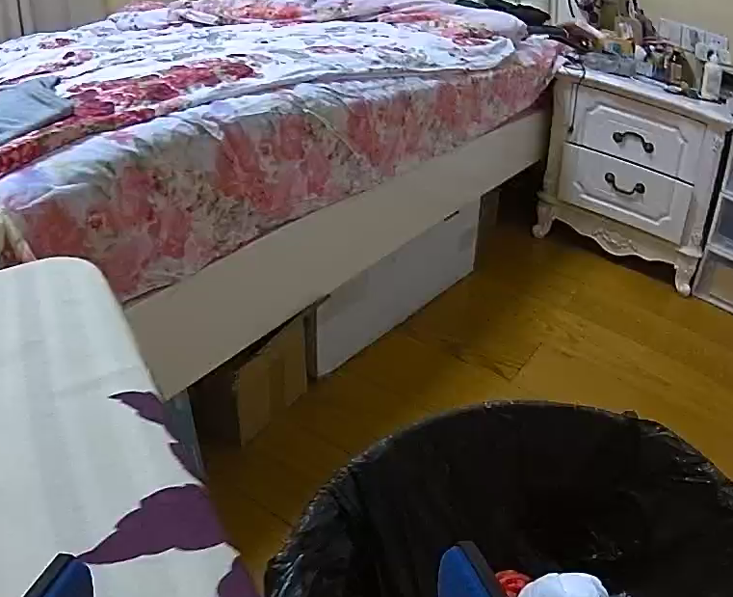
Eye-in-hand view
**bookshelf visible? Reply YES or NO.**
NO

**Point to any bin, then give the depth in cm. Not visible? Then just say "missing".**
(545, 426), 32.3 cm

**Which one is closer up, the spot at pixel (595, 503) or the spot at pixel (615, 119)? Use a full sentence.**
Of the spot at pixel (595, 503) and the spot at pixel (615, 119), the one in front from the camera's view is the spot at pixel (595, 503).

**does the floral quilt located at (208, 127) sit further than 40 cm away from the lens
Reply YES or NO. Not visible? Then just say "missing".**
YES

